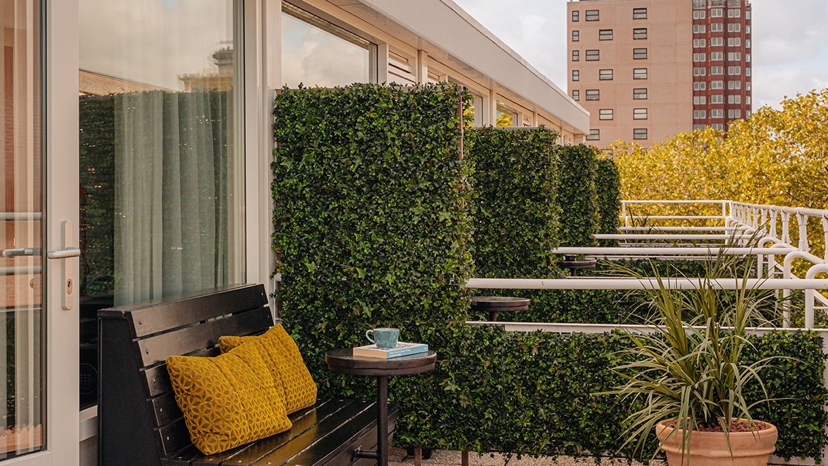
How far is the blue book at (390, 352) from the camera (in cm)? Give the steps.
Edges: (352, 354), (428, 347)
True size ≈ 34.7 cm
Apparent size = √((428 - 352)² + (354 - 347)²) = 76 px
Focal length ≈ 1020 px
Depth = focal length × true size / apparent size = 1020 × 34.7 / 76 = 465.7 cm
